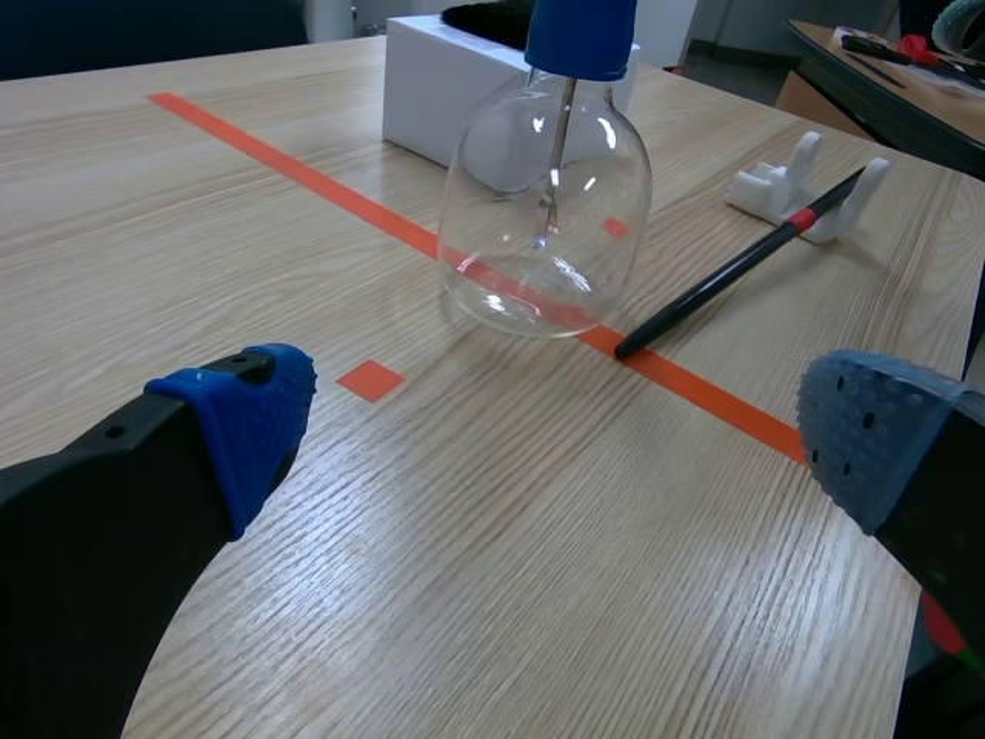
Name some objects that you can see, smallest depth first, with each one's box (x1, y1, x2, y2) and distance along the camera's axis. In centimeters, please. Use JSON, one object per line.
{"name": "clear glass flask", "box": [439, 71, 651, 337], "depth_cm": 24.1}
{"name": "white box", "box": [383, 15, 639, 166], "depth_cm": 38.2}
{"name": "white plastic holder", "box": [726, 132, 890, 243], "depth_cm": 42.2}

